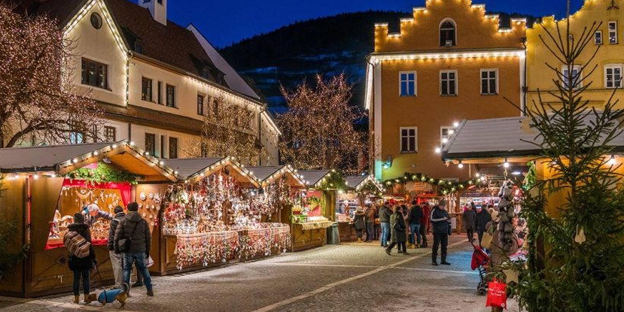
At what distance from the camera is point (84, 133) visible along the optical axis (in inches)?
733

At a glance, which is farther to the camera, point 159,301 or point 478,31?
point 478,31

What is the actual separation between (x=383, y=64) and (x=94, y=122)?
59.1 ft

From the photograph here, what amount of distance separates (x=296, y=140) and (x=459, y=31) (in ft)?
50.0

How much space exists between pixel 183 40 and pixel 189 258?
23730mm

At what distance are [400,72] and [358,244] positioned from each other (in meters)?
11.8

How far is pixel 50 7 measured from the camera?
80.3ft

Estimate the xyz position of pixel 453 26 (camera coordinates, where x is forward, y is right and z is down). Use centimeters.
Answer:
(3352, 738, -675)

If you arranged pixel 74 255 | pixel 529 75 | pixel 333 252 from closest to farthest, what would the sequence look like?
pixel 74 255, pixel 333 252, pixel 529 75

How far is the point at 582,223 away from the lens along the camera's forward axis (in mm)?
6000

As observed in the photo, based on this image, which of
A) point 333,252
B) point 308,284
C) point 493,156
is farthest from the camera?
point 333,252

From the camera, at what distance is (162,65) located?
101ft

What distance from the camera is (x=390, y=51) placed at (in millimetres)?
33699

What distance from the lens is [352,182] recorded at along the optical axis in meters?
28.7

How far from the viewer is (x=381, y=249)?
76.1 ft

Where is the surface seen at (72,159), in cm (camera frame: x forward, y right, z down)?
(1206, -456, 6)

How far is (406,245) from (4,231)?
12814 millimetres

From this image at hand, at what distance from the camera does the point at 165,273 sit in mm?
15297

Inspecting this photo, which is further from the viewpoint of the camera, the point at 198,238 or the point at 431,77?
the point at 431,77

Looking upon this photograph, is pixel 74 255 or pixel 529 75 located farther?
pixel 529 75

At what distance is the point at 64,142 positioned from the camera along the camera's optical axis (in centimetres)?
1978

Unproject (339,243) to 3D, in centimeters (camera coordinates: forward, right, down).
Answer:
(2601, 113, 357)

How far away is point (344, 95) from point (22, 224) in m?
32.3
